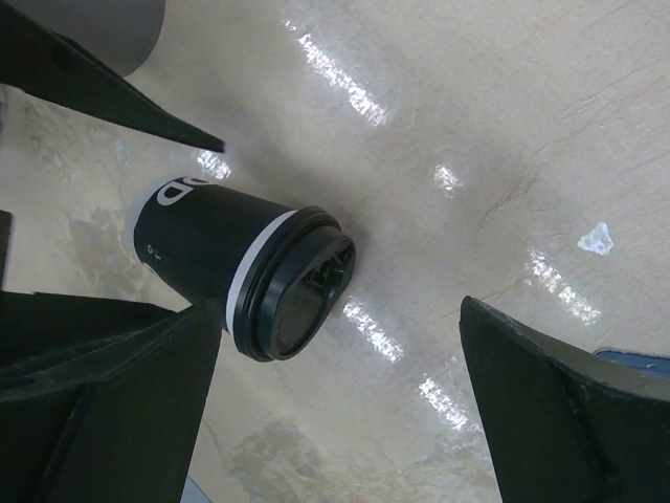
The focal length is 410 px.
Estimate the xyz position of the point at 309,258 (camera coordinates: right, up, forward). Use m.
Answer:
(-0.016, 0.000, 0.201)

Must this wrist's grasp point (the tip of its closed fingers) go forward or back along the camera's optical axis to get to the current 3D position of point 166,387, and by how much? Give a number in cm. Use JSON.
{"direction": "back", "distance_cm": 4.6}

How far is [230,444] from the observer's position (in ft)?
1.045

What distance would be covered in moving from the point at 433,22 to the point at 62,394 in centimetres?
24.9

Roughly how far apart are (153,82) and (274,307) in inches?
8.20

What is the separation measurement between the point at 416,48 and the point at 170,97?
0.573 feet

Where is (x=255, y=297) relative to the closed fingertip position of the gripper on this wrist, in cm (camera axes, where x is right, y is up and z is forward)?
(-4.0, -0.1, 4.4)

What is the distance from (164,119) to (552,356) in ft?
0.531

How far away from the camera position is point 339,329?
0.277 meters

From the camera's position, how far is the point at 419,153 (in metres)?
0.245

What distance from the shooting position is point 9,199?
354 millimetres

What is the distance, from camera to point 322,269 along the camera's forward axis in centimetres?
22.6

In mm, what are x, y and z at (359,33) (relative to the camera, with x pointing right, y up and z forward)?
(10, 135, 246)

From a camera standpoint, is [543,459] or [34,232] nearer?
[543,459]

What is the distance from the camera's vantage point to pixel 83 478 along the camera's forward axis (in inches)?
2.81

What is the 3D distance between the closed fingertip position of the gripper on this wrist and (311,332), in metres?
0.101

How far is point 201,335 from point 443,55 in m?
0.203

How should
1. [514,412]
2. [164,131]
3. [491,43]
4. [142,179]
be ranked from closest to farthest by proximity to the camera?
[514,412] < [164,131] < [491,43] < [142,179]

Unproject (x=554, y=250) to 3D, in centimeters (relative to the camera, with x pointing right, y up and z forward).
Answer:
(11.9, 0.4, 23.0)

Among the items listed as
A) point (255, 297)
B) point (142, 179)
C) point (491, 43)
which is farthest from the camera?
point (142, 179)

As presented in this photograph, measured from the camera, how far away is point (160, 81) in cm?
29.2

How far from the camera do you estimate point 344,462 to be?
29.0 cm

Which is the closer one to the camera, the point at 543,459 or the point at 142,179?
the point at 543,459

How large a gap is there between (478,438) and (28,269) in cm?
39.1

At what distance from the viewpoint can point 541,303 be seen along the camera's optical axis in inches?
9.30

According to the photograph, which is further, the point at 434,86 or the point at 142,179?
the point at 142,179

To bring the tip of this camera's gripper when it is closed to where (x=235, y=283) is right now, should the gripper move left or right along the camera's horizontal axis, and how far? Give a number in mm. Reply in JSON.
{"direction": "left", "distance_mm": 51}
